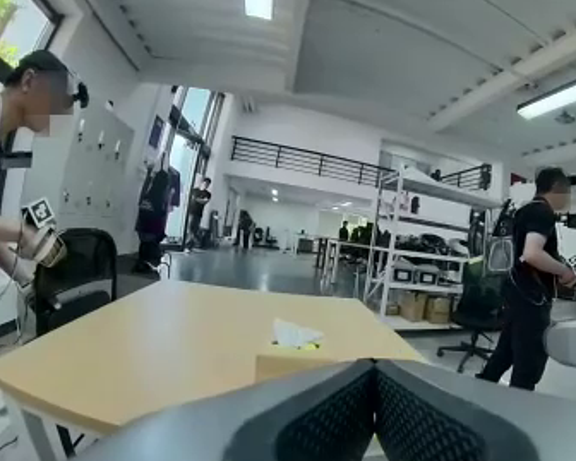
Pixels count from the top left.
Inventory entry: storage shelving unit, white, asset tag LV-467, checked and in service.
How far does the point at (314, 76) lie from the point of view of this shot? 264 centimetres
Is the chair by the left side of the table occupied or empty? Nobody is sitting in it.
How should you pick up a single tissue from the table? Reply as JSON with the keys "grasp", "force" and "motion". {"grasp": "pinch the part of the tissue that sticks up", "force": "light", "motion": "pull slowly upward so it doesn't tear"}
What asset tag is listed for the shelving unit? Asset tag LV-467
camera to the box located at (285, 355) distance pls 47 centimetres
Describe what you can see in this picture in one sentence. A light wood-coloured table stands in a large white workshop-like room, with a person at a chair on the left, another person in black on the right, and shelves and more people further back.
